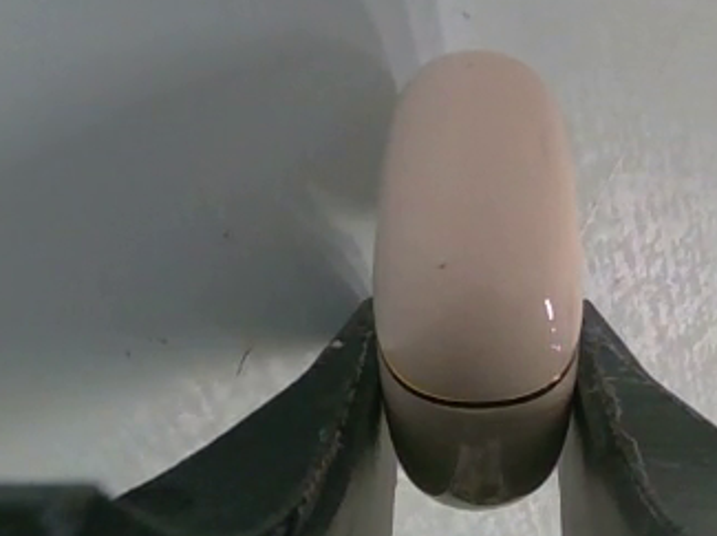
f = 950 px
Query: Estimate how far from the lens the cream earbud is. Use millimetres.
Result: Looking through the camera, the cream earbud is about 98 mm away.
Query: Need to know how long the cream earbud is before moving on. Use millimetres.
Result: The longest side of the cream earbud is approximately 54 mm.
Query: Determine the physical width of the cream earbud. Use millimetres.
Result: The width across the cream earbud works out to 23 mm.
